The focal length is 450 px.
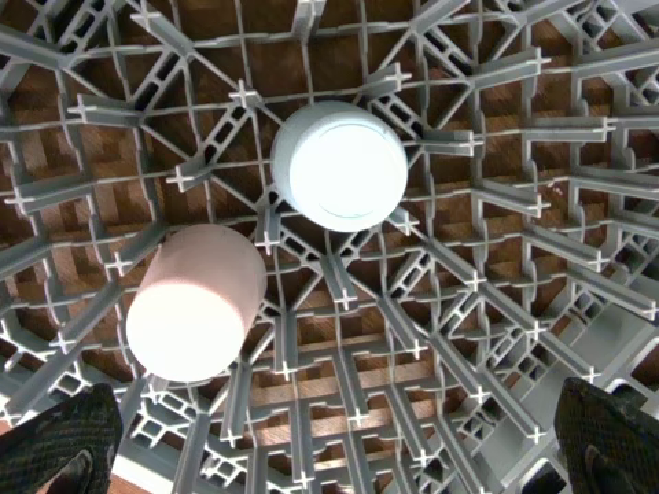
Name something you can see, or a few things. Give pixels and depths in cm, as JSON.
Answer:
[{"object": "pink cup", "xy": [192, 305], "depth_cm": 21.9}, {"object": "blue cup", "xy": [338, 165], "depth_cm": 20.8}]

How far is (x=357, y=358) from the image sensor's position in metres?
0.353

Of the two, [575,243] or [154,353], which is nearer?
[154,353]

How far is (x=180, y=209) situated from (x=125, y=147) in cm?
5.3

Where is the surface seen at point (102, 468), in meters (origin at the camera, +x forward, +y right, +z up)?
(0.089, -0.045, -0.044)

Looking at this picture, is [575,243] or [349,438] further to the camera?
[349,438]

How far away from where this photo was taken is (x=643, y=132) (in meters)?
0.331

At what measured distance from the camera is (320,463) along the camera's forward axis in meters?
0.369

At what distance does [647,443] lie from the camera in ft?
0.221

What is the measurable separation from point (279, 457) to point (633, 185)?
327 mm

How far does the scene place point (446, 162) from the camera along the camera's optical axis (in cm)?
32.1

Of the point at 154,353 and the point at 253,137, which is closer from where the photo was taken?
the point at 154,353

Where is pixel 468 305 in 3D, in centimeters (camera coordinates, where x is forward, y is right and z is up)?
(34.1, 10.7, -4.5)

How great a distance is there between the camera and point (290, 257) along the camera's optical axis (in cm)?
32.0

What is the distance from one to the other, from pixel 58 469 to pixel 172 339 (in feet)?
0.484

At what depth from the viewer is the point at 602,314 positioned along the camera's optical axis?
13.82 inches

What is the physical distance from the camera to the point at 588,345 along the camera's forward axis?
1.131 feet

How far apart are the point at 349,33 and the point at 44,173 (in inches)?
8.71
